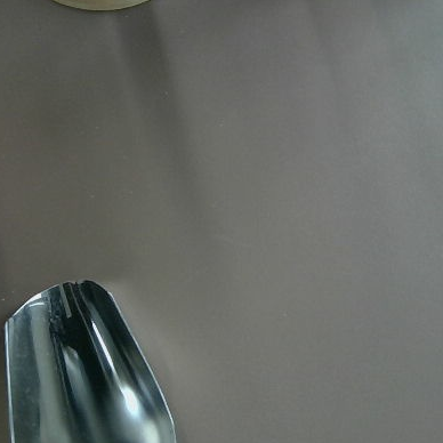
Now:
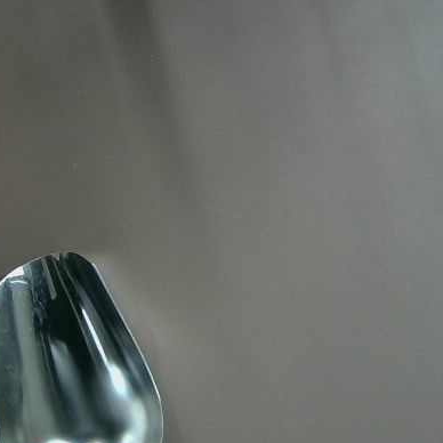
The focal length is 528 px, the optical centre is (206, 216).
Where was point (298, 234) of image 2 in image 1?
[306, 263]
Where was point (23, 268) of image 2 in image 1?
[41, 295]
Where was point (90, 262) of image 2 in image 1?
[106, 290]
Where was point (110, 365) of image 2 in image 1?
[124, 389]
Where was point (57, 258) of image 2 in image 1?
[74, 285]
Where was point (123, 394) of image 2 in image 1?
[137, 417]
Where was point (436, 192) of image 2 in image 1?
[439, 223]
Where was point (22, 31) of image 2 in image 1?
[43, 69]
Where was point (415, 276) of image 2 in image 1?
[419, 305]
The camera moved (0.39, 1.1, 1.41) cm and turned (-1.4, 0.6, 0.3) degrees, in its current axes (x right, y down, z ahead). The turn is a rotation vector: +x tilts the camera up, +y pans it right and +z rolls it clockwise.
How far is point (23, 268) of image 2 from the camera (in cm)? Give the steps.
Same point in image 1: (41, 295)
Lens distortion: small
Without the rotation = (41, 295) rotated by (1.4, -0.6, -0.3) degrees = (36, 283)
Disparity in y = 283 - 268 = 15 px
Pixels from centre = 283 - 216 = 67 px
Depth = (focal length * move down - pixels from centre * move ahead) / disparity = (528 * 1.1 - 67 * 1.41) / 15 = (580.8 - 94.47) / 15 = 486.33 / 15 = 32.4 cm
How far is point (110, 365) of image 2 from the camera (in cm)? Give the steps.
Same point in image 1: (124, 389)
Lens distortion: small
Without the rotation = (124, 389) rotated by (1.4, -0.6, -0.3) degrees = (120, 376)
Disparity in y = 376 - 365 = 11 px
Pixels from centre = 376 - 216 = 160 px
Depth = (focal length * move down - pixels from centre * move ahead) / disparity = (528 * 1.1 - 160 * 1.41) / 11 = (580.8 - 225.6) / 11 = 355.2 / 11 = 32.3 cm
